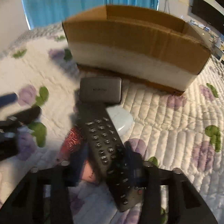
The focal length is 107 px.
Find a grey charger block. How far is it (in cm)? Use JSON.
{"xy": [100, 91], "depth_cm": 15.2}
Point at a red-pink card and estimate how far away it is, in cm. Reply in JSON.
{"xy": [73, 139], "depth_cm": 13.6}
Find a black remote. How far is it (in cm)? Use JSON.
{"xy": [106, 146], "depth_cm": 12.1}
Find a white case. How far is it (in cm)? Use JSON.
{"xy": [120, 118], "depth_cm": 15.2}
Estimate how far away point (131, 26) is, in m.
0.086
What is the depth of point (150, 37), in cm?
9.0
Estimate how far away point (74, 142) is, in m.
0.134
